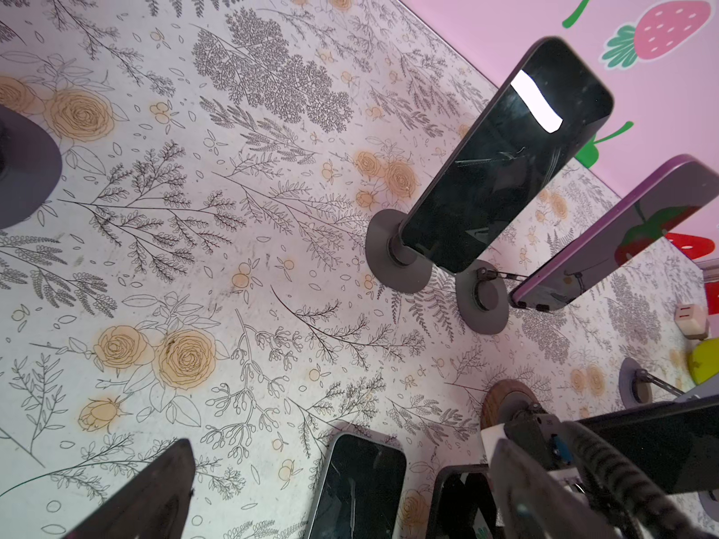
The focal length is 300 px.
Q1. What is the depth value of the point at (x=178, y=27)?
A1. About 266 mm from the camera.

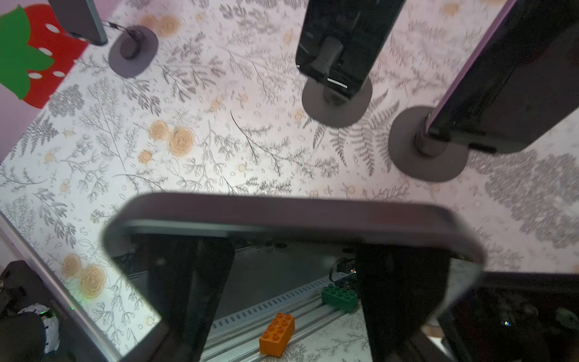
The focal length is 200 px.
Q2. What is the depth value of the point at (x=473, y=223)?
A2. About 209 mm from the camera.

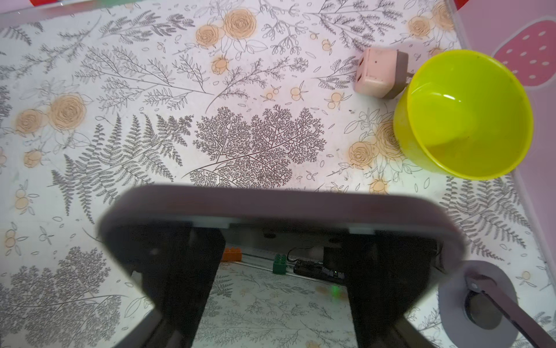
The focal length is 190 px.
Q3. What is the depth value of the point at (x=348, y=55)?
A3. About 235 mm from the camera.

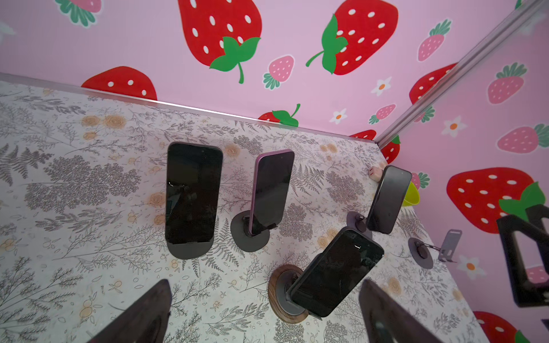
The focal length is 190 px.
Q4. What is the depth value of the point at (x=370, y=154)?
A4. About 739 mm from the camera.

